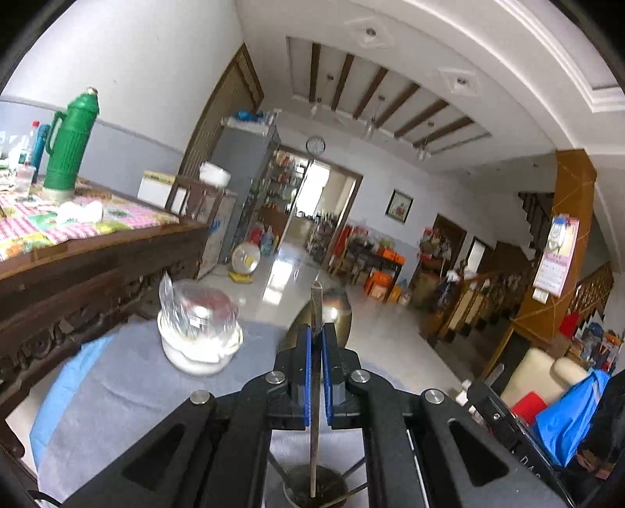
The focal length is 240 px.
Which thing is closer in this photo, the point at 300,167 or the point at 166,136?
the point at 166,136

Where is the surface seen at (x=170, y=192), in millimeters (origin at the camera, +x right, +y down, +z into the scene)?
(-941, -504, 1348)

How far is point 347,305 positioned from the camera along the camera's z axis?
0.53m

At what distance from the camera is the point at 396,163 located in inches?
173.52

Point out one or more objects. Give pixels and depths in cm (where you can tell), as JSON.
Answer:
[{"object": "thin chopstick", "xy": [315, 442], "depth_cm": 11.5}, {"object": "grey holder", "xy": [315, 487]}, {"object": "bowl", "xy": [199, 336], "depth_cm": 36.9}]

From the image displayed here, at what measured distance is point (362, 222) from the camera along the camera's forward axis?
4.70 m

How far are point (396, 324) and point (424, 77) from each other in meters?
3.20

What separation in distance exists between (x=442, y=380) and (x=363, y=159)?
4.09 m

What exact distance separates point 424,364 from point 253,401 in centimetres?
273.4

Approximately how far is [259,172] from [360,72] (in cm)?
183.9

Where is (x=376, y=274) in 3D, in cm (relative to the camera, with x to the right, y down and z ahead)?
(120.8, 10.8, 440.7)

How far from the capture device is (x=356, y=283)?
4689 millimetres

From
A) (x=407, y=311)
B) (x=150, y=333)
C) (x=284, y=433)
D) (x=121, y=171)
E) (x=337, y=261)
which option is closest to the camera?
(x=284, y=433)

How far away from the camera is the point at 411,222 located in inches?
186.64

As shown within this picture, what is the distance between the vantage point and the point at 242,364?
0.50 meters

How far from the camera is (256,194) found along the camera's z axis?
331.7cm

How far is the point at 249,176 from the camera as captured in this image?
8.630 ft

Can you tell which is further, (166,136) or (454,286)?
(454,286)
